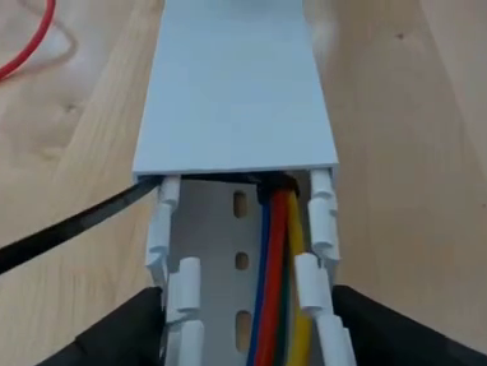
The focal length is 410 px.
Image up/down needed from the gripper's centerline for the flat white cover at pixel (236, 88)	Up.
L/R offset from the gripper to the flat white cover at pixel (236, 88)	Left by 0.003 m.
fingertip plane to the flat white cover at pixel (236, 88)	0.036 m.
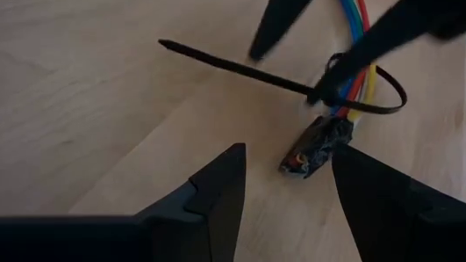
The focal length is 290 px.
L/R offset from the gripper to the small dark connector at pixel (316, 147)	Right by 0.013 m.
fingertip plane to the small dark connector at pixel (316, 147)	0.024 m.
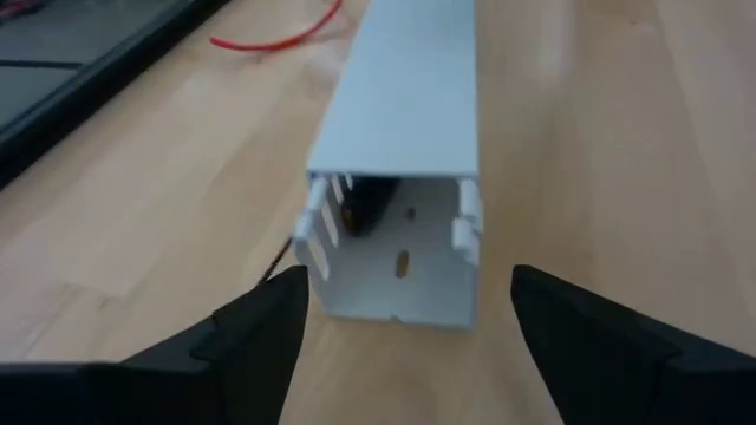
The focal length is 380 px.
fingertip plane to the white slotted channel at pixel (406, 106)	0.041 m.
